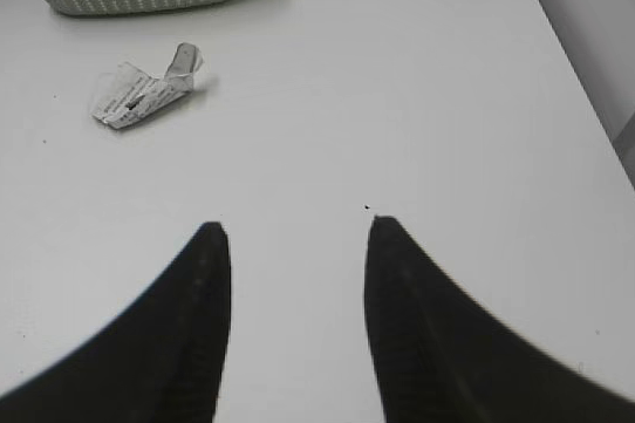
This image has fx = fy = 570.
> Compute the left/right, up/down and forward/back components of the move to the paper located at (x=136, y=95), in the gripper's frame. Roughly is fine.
12 centimetres left, 7 centimetres down, 31 centimetres forward
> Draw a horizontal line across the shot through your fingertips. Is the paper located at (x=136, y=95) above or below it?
above
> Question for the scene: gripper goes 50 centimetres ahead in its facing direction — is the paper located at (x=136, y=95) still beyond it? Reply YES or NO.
NO
